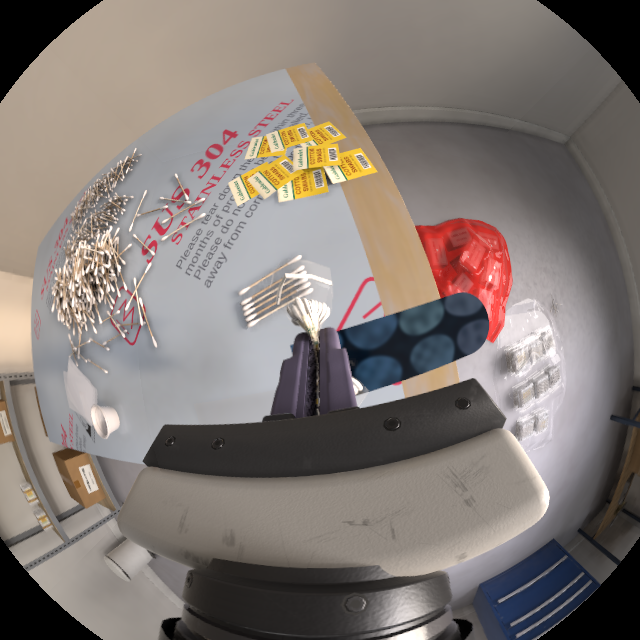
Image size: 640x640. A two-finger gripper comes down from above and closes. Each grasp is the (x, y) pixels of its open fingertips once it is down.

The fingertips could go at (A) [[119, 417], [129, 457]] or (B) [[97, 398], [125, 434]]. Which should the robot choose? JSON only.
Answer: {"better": "B", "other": "finger_hits_object"}

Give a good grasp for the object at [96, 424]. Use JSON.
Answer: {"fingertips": [[103, 395], [119, 441]]}

